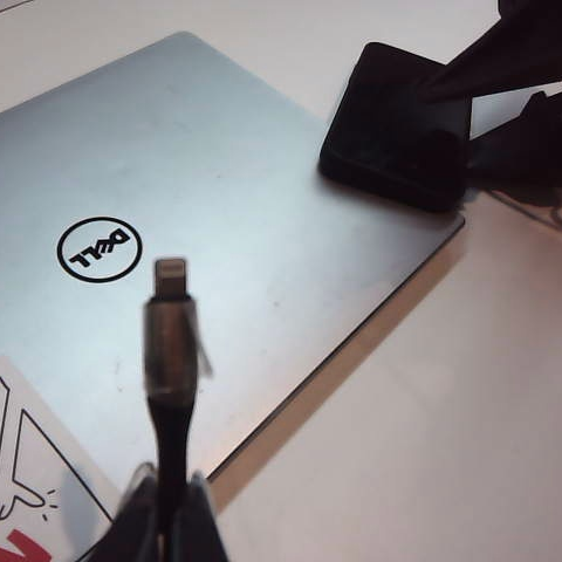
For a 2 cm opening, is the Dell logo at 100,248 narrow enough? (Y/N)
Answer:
N
